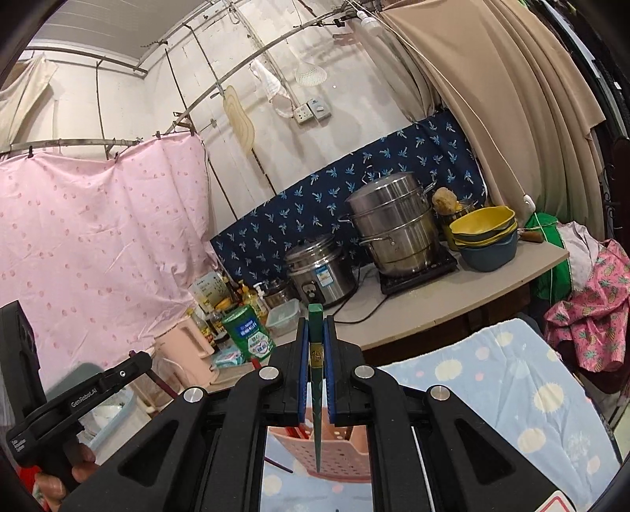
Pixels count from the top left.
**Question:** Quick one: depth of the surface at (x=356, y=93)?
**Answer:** 1.014m.

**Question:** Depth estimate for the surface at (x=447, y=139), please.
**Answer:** 0.850m.

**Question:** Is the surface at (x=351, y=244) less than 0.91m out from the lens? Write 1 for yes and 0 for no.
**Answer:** 0

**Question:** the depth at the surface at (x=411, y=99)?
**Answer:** 0.898m.

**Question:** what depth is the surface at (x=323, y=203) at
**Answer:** 1.112m.

